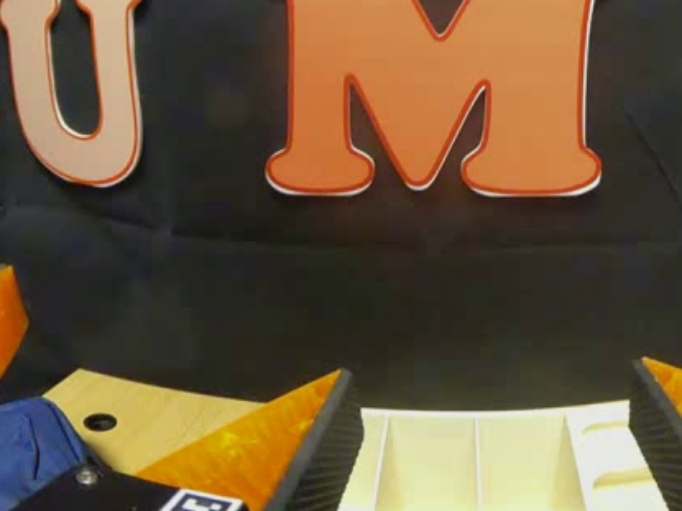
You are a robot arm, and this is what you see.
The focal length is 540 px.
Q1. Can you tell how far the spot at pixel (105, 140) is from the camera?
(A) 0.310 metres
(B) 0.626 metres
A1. B

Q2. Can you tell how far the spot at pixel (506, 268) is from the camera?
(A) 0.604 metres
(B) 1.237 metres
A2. A

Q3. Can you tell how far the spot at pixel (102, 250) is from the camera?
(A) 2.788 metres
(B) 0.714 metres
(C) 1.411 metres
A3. B

